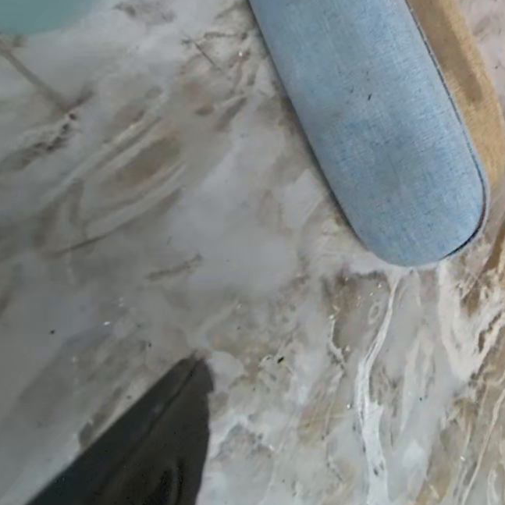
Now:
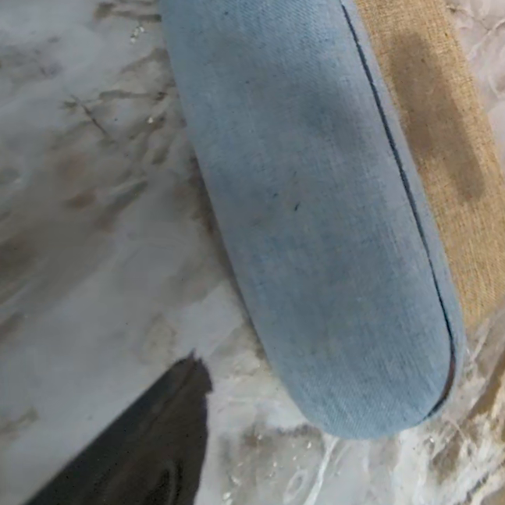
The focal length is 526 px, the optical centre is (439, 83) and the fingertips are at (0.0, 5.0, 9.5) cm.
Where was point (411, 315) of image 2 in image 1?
[458, 160]
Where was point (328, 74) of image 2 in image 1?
[385, 1]
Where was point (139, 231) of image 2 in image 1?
[246, 132]
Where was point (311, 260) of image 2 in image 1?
[382, 134]
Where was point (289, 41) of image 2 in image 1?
out of view
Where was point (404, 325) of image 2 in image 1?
[454, 168]
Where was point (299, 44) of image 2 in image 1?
out of view
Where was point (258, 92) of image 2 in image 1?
[334, 19]
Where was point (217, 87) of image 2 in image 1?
[299, 20]
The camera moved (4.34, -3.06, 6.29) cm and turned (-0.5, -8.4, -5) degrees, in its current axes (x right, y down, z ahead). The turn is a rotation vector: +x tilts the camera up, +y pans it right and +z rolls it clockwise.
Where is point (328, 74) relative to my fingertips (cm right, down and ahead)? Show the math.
Match in image 1: (385, 1)
Lens distortion: small
With the camera's turn undone = (385, 1) rotated by (0.5, 8.4, 5) degrees = (470, -4)
Disparity in x = 470 - 328 = 142 px
Pixels from centre = 470 - 439 = 31 px
Depth = (focal length · move right - pixels from centre · move ahead) / disparity = (526 · 4.34 - 31 · 6.29) / 142 = (2282.84 - 194.99) / 142 = 2087.85 / 142 = 14.7 cm
Right of the camera = (x - centre x) · depth / focal length = (328 - 439) · 14.7 / 526 = -3.1 cm
Down from the camera = (y - centre y) · depth / focal length = (74 - 83) · 14.7 / 526 = -0.3 cm
Offset = (right, down, depth) - fingertips = (-3.1, -0.3, 14.7) - (0.0, 5.0, 9.5) = (-3.1, -5.3, 5.2) cm
If I closed now, would that point be between the fingertips? no
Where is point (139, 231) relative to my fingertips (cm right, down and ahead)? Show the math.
Match in image 1: (246, 132)
Lens distortion: small
With the camera's turn undone = (246, 132) rotated by (0.5, 8.4, 5) degrees = (326, 112)
Disparity in x = 326 - 139 = 187 px
Pixels from centre = 326 - 439 = -113 px
Depth = (focal length · move right - pixels from centre · move ahead) / disparity = (526 · 4.34 - (-113) · 6.29) / 187 = (2282.84 - (-710.77)) / 187 = 2993.61 / 187 = 16.0 cm
Right of the camera ≈ -9.1 cm
Down from the camera ≈ 4.2 cm
Offset = (right, down, depth) - fingertips = (-9.1, 4.2, 16.0) - (0.0, 5.0, 9.5) = (-9.1, -0.8, 6.5) cm
If I closed now, would that point be between the fingertips? no
